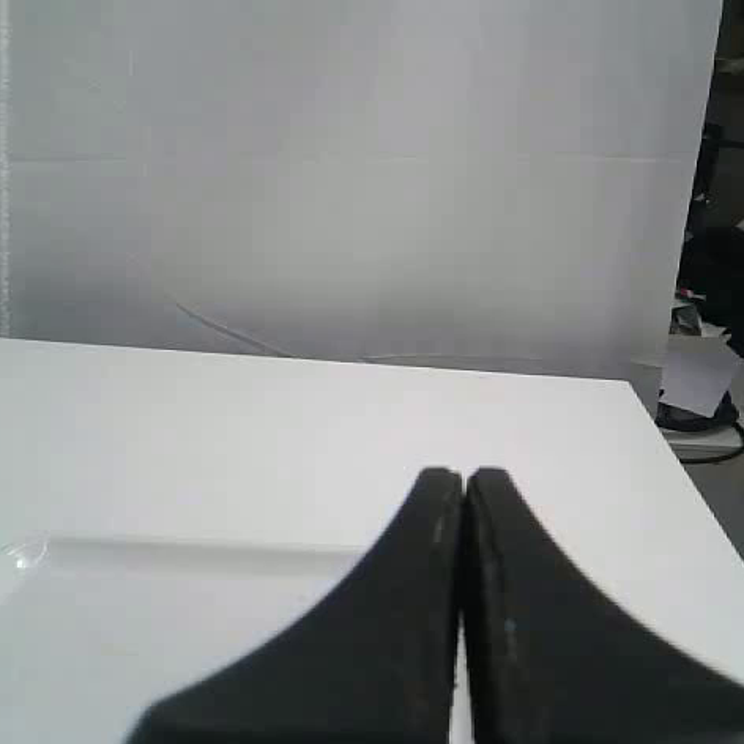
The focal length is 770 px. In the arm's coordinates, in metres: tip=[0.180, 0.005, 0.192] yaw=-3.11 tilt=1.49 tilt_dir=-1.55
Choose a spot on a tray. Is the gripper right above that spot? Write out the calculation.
Tray: pixel (90, 631)
Going straight down, the gripper lands: below the image
Offset right in the image ~ -0.154 m
Offset up in the image ~ 0.195 m
Image right, in the arm's axes = (cos(yaw), sin(yaw)) = (cos(-3.11), sin(-3.11)) = (-1.000, -0.032)
Image up, in the arm's axes = (-sin(yaw), cos(yaw)) = (0.032, -1.000)
Move = offset right * image right + offset up * image up = -0.154 * (-1.000, -0.032) + 0.195 * (0.032, -1.000) = (0.160, -0.190) m
New position = tip + move = (0.180, 0.005) + (0.160, -0.190) = (0.340, -0.185) m
Distance to move = sqrt(0.160**2 + (-0.190)**2) = 0.248 m
Lined up (within 0.02 m)? 0.248 >= 0.02, so no
